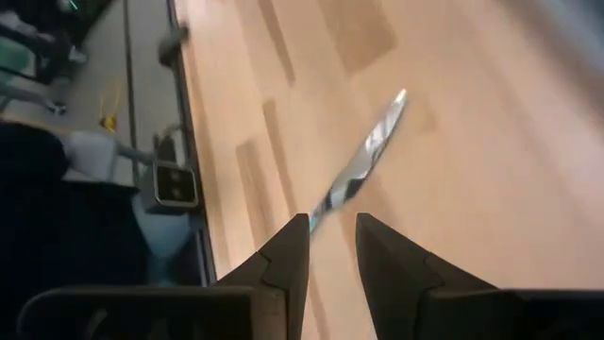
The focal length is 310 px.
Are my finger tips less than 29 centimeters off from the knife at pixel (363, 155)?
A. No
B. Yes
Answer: B.
